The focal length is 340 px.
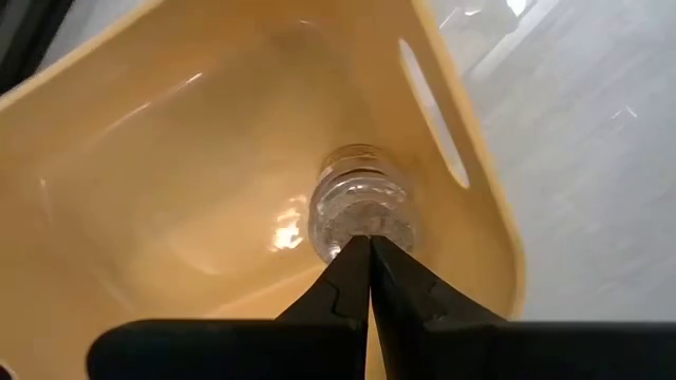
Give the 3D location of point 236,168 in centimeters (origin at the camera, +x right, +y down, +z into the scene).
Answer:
(-5.3, -1.2, 17.3)

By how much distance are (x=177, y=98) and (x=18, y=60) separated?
2.66 inches

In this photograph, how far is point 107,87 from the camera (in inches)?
5.92

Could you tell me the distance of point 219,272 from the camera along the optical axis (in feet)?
0.638

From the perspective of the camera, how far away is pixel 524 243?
17.8cm

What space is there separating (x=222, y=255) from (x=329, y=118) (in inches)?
3.82

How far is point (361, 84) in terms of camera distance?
155 mm

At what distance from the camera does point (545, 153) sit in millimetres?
162

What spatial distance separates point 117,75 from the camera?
148 millimetres

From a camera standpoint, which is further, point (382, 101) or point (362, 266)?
point (382, 101)

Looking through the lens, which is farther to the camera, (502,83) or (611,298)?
(611,298)

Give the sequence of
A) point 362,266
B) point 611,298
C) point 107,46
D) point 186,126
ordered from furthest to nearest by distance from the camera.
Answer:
point 611,298 → point 186,126 → point 107,46 → point 362,266

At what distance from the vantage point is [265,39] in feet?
0.492

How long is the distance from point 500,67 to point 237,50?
11.7 centimetres

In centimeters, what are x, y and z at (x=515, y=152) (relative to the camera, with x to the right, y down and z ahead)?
(8.4, -1.9, 16.2)

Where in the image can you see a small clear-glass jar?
(359, 206)

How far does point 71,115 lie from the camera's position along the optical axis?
6.15 inches

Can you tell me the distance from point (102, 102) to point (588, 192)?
0.236 m
